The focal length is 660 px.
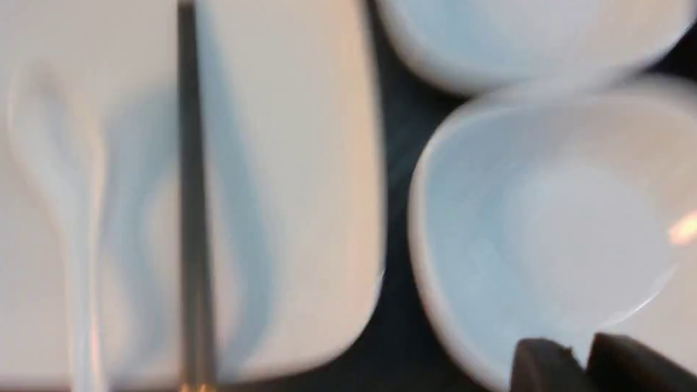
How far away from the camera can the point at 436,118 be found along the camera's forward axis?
0.309m

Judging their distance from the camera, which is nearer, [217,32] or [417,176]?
[417,176]

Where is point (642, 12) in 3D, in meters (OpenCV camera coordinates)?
(0.131, -0.082, 0.301)

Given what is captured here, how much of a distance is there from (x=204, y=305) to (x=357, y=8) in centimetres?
15.8

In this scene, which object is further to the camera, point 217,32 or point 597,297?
point 217,32

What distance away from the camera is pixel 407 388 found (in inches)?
10.67

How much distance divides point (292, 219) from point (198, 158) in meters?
0.056

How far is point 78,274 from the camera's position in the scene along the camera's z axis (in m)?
0.295

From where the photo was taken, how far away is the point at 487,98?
296 millimetres

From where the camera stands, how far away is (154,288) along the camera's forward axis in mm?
292

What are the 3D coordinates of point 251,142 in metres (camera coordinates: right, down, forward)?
(-0.046, -0.025, 0.310)

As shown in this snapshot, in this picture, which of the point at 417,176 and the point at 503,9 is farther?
the point at 503,9

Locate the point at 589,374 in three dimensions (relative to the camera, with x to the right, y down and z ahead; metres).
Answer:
(0.035, 0.026, 0.096)

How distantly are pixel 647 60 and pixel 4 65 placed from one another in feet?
1.004

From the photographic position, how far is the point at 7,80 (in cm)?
33.2

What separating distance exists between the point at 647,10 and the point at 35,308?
0.304m

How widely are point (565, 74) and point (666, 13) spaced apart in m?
0.047

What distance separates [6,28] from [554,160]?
281mm

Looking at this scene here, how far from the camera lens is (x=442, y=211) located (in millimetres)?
278

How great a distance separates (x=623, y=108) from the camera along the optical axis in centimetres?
28.1

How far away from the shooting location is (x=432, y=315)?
0.265 meters
